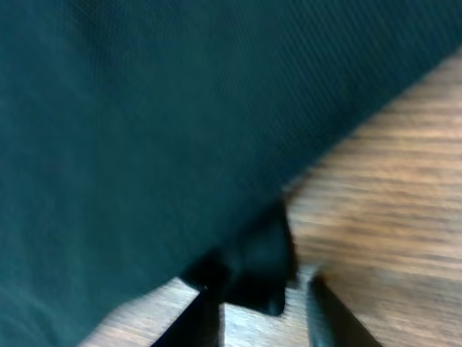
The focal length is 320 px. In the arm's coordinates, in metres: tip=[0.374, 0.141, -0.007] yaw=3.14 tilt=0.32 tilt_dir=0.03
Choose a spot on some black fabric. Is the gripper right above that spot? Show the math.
Black fabric: at (151, 109)
Where the gripper would land: (272, 294)
Error right in the picture ≈ -0.031 m
Error up in the picture ≈ 0.054 m
Picture right, in the arm's axes = (cos(yaw), sin(yaw)) = (cos(3.14), sin(3.14)) = (-1.000, 0.002)
Picture up, in the arm's axes = (-sin(yaw), cos(yaw)) = (-0.002, -1.000)
Move = error right * picture right + error up * picture up = -0.031 * (-1.000, 0.002) + 0.054 * (-0.002, -1.000) = (0.031, -0.054) m
Goal = tip + move = (0.374, 0.141) + (0.031, -0.054) = (0.405, 0.087) m
Length of the move = sqrt(0.031^2 + (-0.054)^2) = 0.062 m
Lined up (within 0.02 m)? 0.062 >= 0.02, so no
